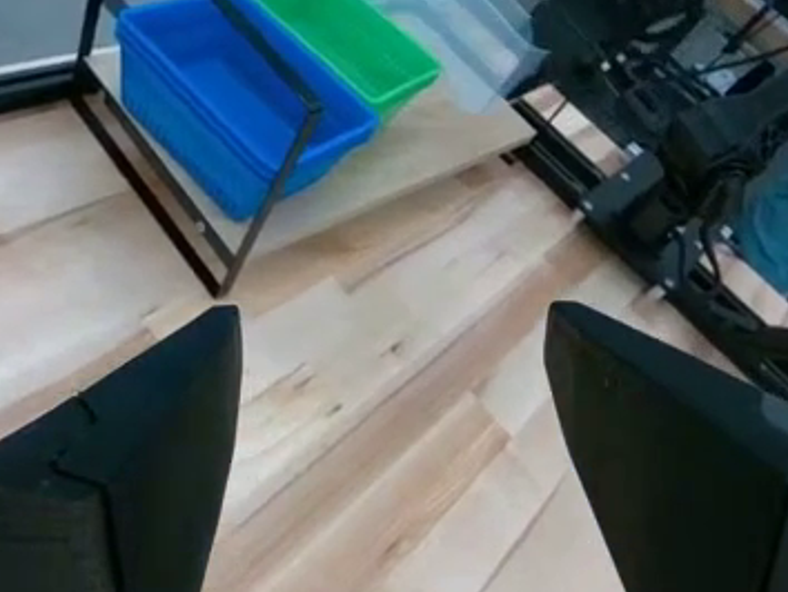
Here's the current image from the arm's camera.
Relative to my fingers, the blue basket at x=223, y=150 is on my left.
Moving straight along its axis, the tool tip reaches the level of the blue basket after 13 in.
